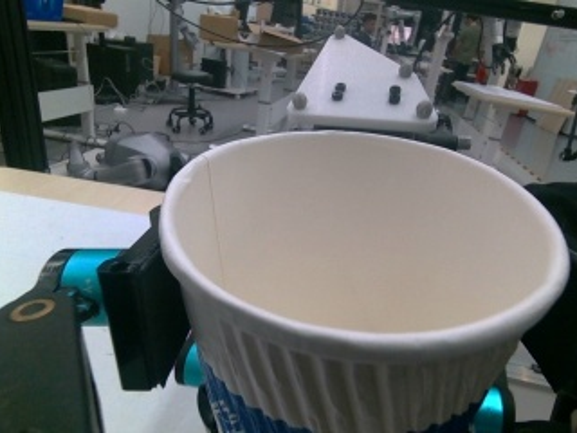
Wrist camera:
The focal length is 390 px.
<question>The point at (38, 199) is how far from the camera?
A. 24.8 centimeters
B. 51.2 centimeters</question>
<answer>B</answer>
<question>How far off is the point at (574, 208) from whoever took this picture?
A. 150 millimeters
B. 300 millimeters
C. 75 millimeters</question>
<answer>B</answer>
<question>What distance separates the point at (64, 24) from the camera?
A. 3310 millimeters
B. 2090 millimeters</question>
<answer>B</answer>
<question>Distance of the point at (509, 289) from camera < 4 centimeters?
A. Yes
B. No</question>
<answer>B</answer>
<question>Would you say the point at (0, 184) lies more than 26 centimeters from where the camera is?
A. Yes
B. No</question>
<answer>A</answer>
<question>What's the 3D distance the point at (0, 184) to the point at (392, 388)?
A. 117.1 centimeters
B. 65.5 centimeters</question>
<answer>B</answer>
